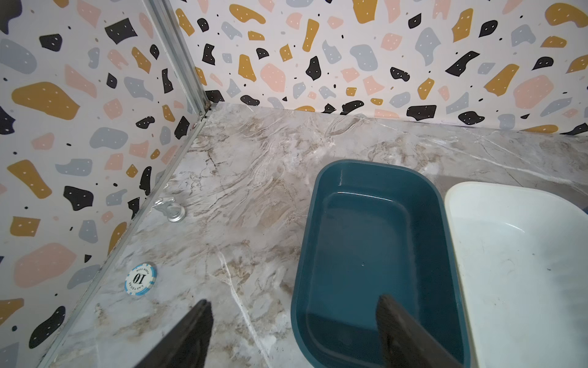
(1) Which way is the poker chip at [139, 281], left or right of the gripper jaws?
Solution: left
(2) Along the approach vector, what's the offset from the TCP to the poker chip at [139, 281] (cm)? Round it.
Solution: 14 cm
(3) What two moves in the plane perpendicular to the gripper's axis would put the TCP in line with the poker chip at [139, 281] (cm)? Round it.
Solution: left by 21 cm, down by 15 cm
